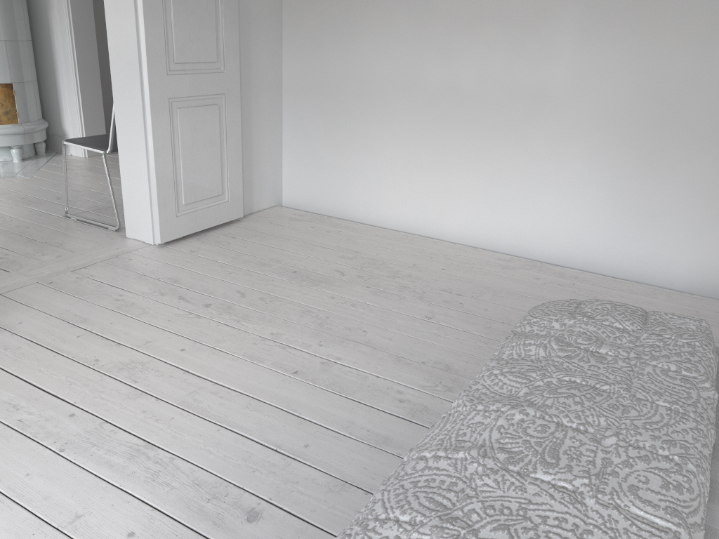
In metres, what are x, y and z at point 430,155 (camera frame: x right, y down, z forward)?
(0.41, -0.65, 3.62)

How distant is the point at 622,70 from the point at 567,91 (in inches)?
10.5

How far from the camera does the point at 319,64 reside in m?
3.83

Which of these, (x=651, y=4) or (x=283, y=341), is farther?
(x=651, y=4)

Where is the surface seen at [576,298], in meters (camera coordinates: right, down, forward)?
(1.02, 0.15, 2.93)

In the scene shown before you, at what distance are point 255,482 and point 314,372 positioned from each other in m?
0.59

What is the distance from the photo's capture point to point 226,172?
3.65m

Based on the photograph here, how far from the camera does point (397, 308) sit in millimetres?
2737

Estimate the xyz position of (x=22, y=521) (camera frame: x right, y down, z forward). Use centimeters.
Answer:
(-81, 61, 149)

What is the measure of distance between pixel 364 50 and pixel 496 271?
153 centimetres

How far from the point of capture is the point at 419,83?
11.6 feet

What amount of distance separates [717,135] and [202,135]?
2.57 meters

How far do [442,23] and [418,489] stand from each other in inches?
120

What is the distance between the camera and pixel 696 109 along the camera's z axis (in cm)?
286

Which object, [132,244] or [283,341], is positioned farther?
[132,244]

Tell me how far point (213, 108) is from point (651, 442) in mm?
3054

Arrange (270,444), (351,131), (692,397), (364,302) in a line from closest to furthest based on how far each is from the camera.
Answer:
(692,397), (270,444), (364,302), (351,131)

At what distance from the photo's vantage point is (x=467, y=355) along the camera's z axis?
92.9 inches

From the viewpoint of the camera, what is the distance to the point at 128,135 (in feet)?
10.6

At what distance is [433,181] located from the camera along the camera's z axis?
3653 millimetres

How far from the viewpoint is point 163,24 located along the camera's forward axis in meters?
3.04

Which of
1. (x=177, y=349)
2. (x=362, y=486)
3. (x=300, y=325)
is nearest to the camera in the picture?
(x=362, y=486)

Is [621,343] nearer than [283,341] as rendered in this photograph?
Yes
